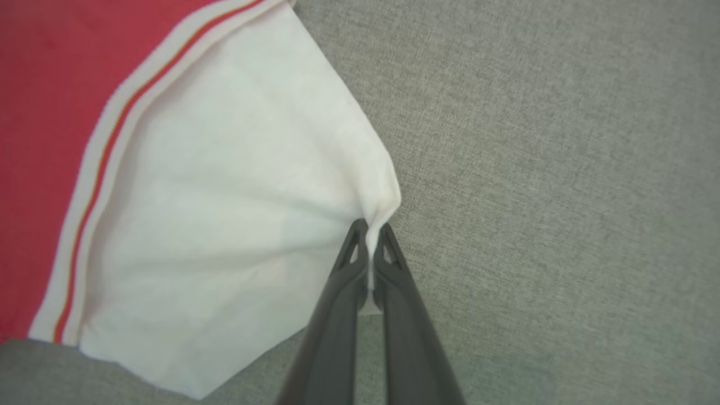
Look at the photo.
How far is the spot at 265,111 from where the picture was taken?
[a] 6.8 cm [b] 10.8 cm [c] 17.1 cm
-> [b]
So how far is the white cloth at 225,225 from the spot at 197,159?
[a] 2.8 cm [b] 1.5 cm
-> [a]
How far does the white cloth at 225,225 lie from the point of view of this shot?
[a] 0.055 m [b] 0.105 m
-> [b]
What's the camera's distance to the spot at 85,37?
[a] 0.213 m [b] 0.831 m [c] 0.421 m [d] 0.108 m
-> [d]
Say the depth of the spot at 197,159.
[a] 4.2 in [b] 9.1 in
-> [a]
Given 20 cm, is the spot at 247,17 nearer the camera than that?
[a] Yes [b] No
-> [a]
